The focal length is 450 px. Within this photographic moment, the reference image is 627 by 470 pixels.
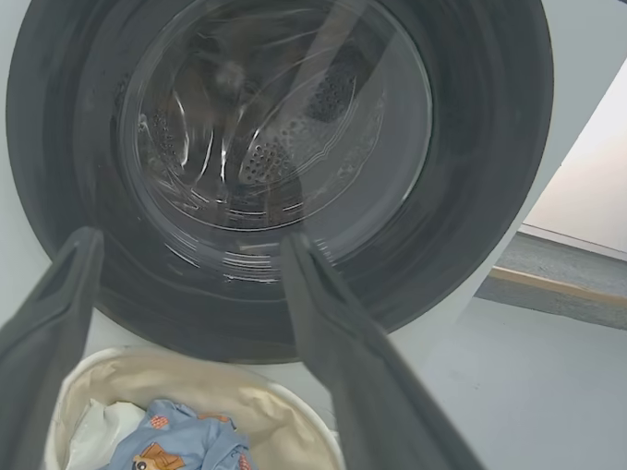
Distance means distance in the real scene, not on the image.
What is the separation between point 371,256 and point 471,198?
0.111 meters

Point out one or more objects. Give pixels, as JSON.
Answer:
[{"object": "bulging glass", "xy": [276, 102]}]

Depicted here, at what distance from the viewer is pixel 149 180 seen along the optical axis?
0.451 metres

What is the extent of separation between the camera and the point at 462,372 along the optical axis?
1151 millimetres

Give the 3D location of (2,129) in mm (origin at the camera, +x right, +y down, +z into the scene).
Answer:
(-282, -95, 364)

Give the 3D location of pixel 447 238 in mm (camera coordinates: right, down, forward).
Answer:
(128, 3, 500)

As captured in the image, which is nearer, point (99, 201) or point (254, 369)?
point (99, 201)

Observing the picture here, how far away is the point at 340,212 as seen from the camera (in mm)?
530

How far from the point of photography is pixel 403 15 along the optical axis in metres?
0.408

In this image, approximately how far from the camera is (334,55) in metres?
0.437

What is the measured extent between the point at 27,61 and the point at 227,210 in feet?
0.854

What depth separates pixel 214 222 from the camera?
513 mm

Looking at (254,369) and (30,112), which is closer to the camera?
(30,112)

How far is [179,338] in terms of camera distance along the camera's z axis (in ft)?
1.589

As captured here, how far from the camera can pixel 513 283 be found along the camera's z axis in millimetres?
1515

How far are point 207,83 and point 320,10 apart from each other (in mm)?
126

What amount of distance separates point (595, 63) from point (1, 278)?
62.6cm

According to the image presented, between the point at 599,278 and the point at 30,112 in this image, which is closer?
the point at 30,112
